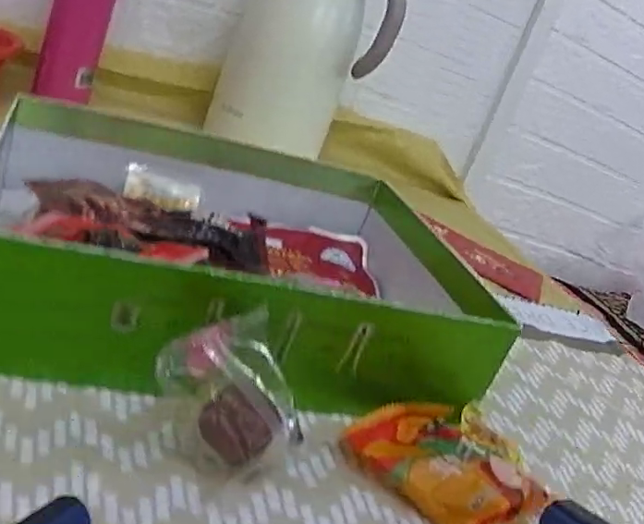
- Quick one: depth of the orange packet at (x=442, y=467)?
- 30.1 cm
- How far away from the viewer does the green box at (x=151, y=324) sit?
- 28.5 cm
- Which sits in front relative to the camera, the brown cake at (x=229, y=402) or the pink flask at (x=81, y=9)?
- The brown cake
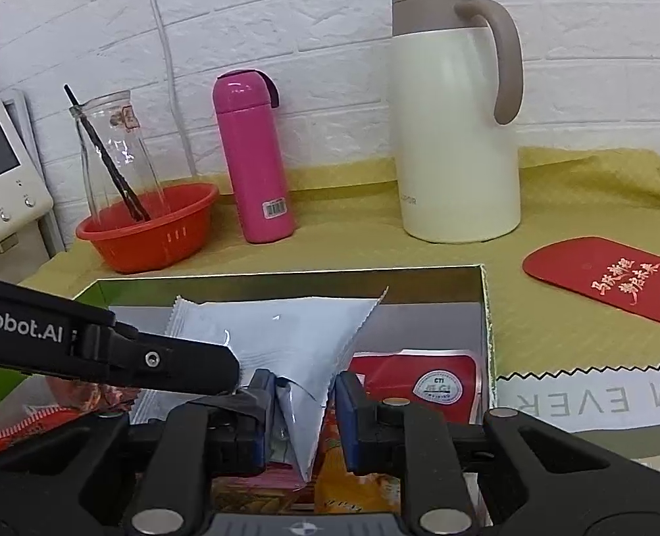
- Quick one: depth of the desk at (x=599, y=205)?
- 49.0 cm
- How far away from the viewer does the point at (x=107, y=477) sit?
- 7.1 cm
- Which sits in front relative to the camera, the point at (x=336, y=522) or the point at (x=199, y=193)?
- The point at (x=336, y=522)
